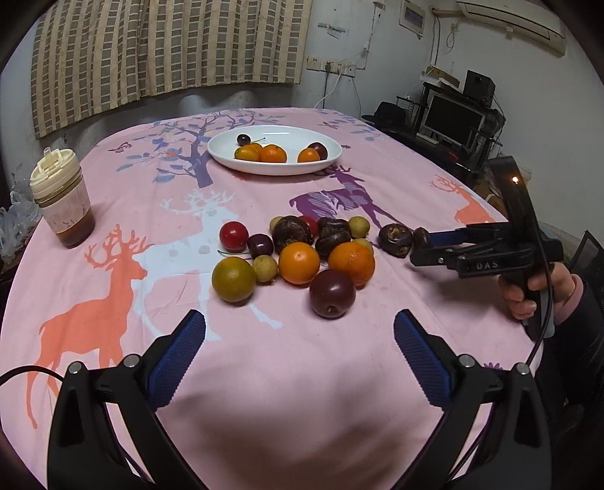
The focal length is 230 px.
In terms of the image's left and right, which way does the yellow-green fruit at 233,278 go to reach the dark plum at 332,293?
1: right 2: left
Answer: 1
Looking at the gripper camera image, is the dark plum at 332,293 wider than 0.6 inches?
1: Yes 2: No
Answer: 1
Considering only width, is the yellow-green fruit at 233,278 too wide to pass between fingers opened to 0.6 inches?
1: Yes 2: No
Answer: 1
